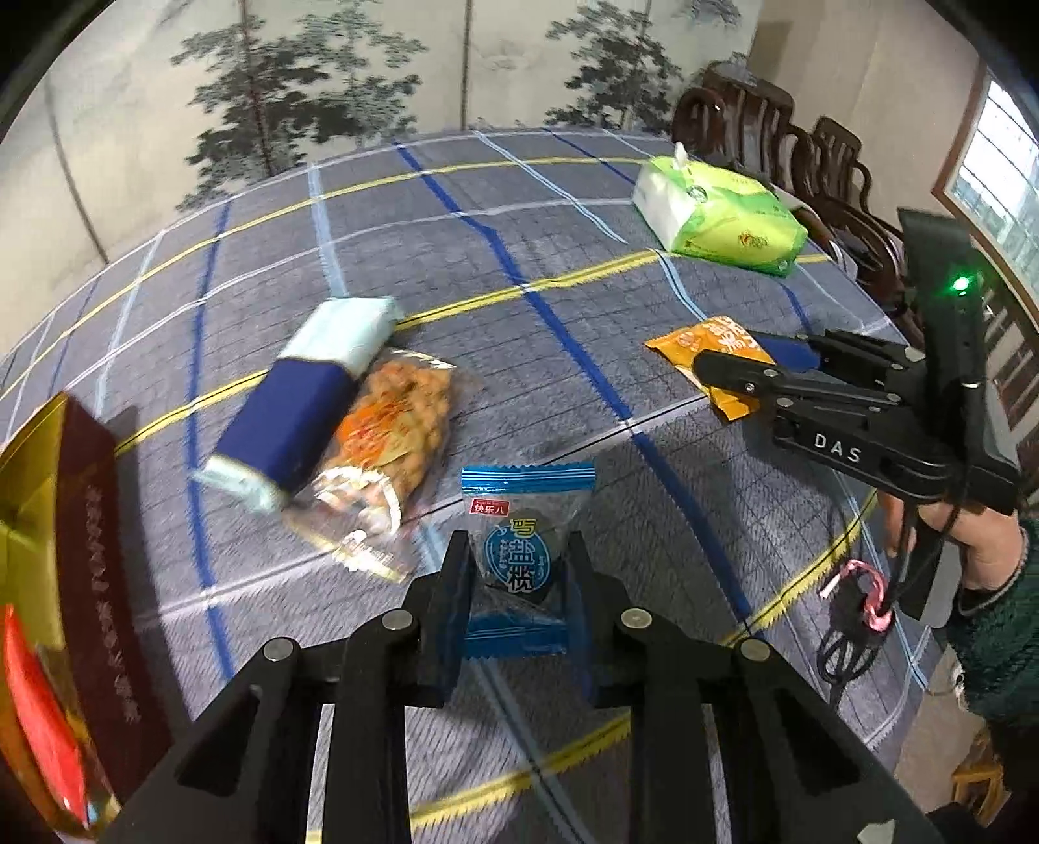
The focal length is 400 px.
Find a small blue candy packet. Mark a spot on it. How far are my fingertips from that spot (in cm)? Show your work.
Where the fingertips would meet: at (517, 545), depth ≈ 13.1 cm
Small blue candy packet: at (521, 511), depth ≈ 11.5 cm
Forward = object depth - fingertip depth = 11.5 - 13.1 = -1.6 cm
Right of the fingertips ≈ 0.1 cm
Down from the fingertips ≈ -1.4 cm
Straight-line distance = √(forward² + right² + down²) = √((-1.6)² + 0.1² + (-1.4)²) = 2.1 cm
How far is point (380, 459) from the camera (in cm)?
14.3
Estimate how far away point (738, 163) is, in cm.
82.7
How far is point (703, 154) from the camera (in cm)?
89.3
